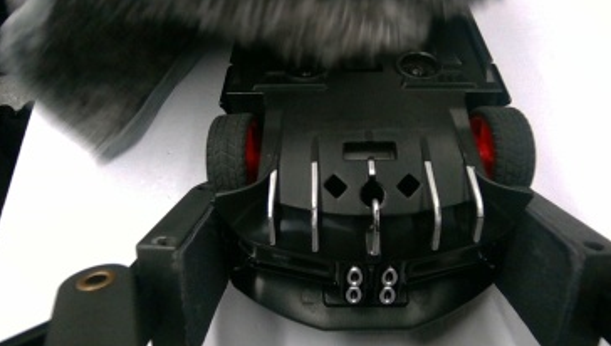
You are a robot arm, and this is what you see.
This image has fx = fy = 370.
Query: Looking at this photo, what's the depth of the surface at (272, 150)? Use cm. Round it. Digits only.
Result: 7
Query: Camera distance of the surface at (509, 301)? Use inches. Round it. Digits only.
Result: 3
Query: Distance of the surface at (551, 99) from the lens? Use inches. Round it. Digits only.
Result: 5
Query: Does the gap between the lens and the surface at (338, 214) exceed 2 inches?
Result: yep
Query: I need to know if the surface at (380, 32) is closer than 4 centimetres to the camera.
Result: nope
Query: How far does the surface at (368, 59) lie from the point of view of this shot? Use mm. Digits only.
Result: 80
